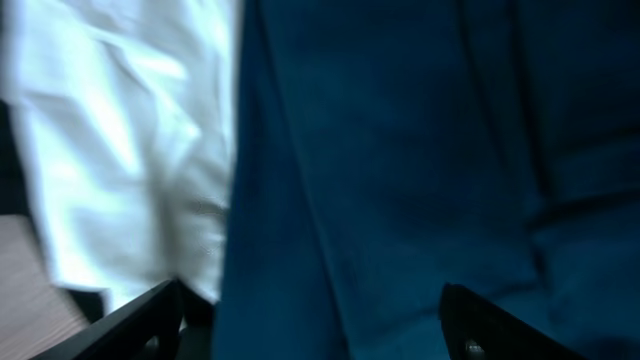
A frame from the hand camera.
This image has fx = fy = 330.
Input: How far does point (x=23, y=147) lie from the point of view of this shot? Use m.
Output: 0.195 m
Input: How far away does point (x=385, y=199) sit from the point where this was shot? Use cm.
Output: 16.5 cm
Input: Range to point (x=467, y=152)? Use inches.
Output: 6.3 in
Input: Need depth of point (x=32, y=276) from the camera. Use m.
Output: 0.203 m
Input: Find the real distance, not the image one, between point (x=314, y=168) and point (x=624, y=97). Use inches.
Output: 6.0 in
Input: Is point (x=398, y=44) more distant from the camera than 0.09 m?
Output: yes
